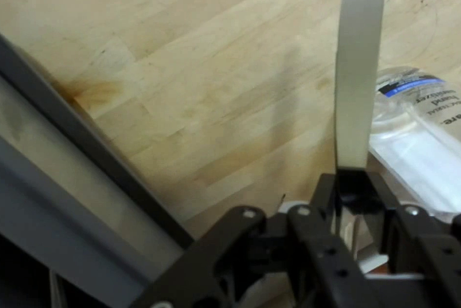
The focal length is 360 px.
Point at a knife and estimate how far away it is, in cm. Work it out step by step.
Pixel: (358, 78)
Opposite edges: (335, 72), (377, 76)
Span in the image = √((377 - 335)² + (76 - 72)²) = 42 px
True span ≈ 1.6 cm
Distance = focal length × true span / span in the image = 360 × 1.6 / 42 = 13.7 cm
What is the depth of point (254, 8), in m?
0.295
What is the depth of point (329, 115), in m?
0.366
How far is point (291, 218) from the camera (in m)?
0.119
